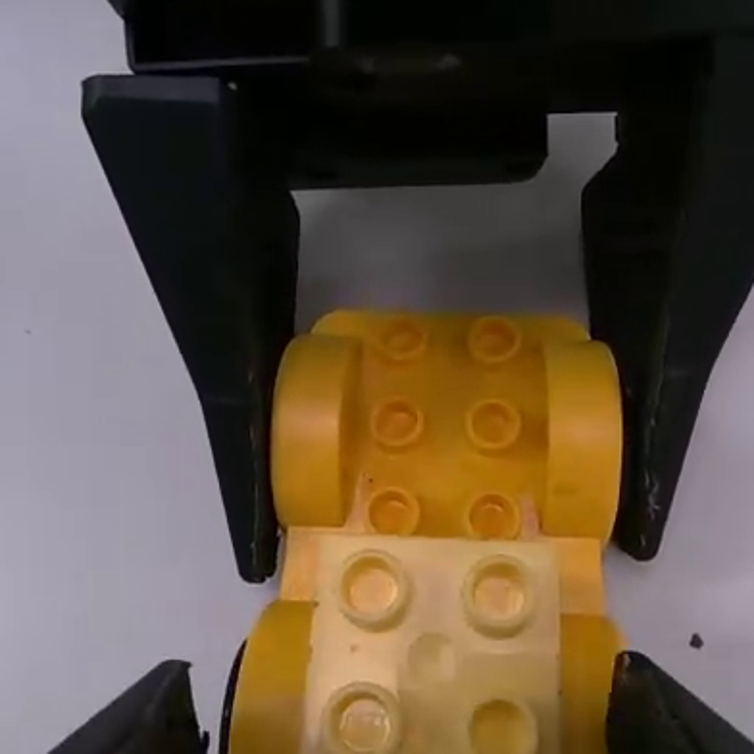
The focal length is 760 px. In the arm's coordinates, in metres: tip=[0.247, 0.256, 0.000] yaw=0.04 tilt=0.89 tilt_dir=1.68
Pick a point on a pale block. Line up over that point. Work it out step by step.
Pale block: pixel (433, 693)
Going straight down, the gripper lands at: (408, 705)
Error right in the image: about 0.003 m
Error up in the image: about 0.002 m
Image right, in the arm's axes = (cos(yaw), sin(yaw)) = (cos(0.04), sin(0.04)) = (0.999, 0.040)
Image up, in the arm's axes = (-sin(yaw), cos(yaw)) = (-0.040, 0.999)
Move = error right * image right + error up * image up = 0.003 * (0.999, 0.040) + 0.002 * (-0.040, 0.999) = (0.003, 0.002) m
Goal = tip + move = (0.247, 0.256) + (0.003, 0.002) = (0.250, 0.258) m
Length of the move = sqrt(0.003^2 + 0.002^2) = 0.004 m
Already lined up (within 0.02 m)? 0.004 < 0.02, so yes
